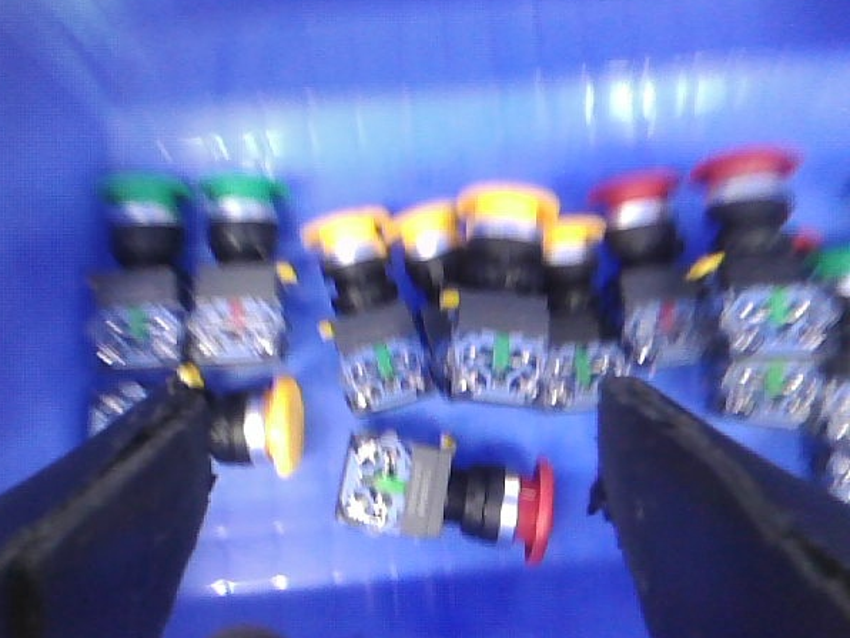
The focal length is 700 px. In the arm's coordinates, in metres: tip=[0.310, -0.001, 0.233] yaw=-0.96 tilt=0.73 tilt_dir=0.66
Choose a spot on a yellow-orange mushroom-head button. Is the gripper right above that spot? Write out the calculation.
Yellow-orange mushroom-head button: pixel (283, 424)
Going straight down, the gripper lands at: (395, 511)
Gap right in the picture: about -0.042 m
Gap up in the picture: about 0.028 m
Picture right, in the arm's axes = (cos(yaw), sin(yaw)) = (cos(-0.96), sin(-0.96)) = (0.574, -0.819)
Picture up, in the arm's axes = (-sin(yaw), cos(yaw)) = (0.819, 0.574)
Move = gap right * picture right + gap up * picture up = -0.042 * (0.574, -0.819) + 0.028 * (0.819, 0.574) = (-0.001, 0.050) m
Target = tip + move = (0.310, -0.001) + (-0.001, 0.050) = (0.309, 0.049) m
Distance to move = sqrt((-0.001)^2 + 0.050^2) = 0.050 m
Lined up (within 0.02 m)? 0.050 >= 0.02, so no
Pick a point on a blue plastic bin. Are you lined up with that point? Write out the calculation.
Blue plastic bin: pixel (408, 84)
Going straight down, the gripper lands at: (395, 511)
Gap right in the picture: about 0.002 m
Gap up in the picture: about 0.168 m
Picture right, in the arm's axes = (cos(yaw), sin(yaw)) = (cos(-0.96), sin(-0.96)) = (0.574, -0.819)
Picture up, in the arm's axes = (-sin(yaw), cos(yaw)) = (0.819, 0.574)
Move = gap right * picture right + gap up * picture up = 0.002 * (0.574, -0.819) + 0.168 * (0.819, 0.574) = (0.139, 0.095) m
Target = tip + move = (0.310, -0.001) + (0.139, 0.095) = (0.449, 0.094) m
Distance to move = sqrt(0.139^2 + 0.095^2) = 0.168 m
Lined up (within 0.02 m)? 0.168 >= 0.02, so no
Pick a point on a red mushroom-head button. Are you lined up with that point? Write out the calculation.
Red mushroom-head button: pixel (536, 510)
Going straight down, the gripper lands at: (395, 511)
Gap right in the picture: about 0.054 m
Gap up in the picture: about 0.002 m
Picture right, in the arm's axes = (cos(yaw), sin(yaw)) = (cos(-0.96), sin(-0.96)) = (0.574, -0.819)
Picture up, in the arm's axes = (-sin(yaw), cos(yaw)) = (0.819, 0.574)
Move = gap right * picture right + gap up * picture up = 0.054 * (0.574, -0.819) + 0.002 * (0.819, 0.574) = (0.033, -0.043) m
Target = tip + move = (0.310, -0.001) + (0.033, -0.043) = (0.343, -0.044) m
Distance to move = sqrt(0.033^2 + (-0.043)^2) = 0.054 m
Lined up (within 0.02 m)? 0.054 >= 0.02, so no
